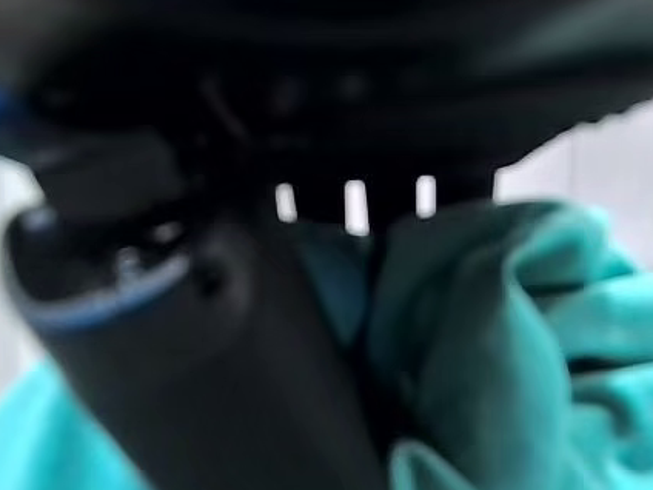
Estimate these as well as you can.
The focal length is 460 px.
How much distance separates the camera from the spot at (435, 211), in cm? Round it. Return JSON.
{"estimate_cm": 8}
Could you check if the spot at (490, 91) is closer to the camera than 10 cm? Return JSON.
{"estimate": true}
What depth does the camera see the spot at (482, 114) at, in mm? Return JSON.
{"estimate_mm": 63}
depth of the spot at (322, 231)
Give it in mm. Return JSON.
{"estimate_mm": 81}
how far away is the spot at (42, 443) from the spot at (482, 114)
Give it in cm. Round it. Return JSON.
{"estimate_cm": 9}
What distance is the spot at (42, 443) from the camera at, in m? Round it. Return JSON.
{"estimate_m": 0.09}
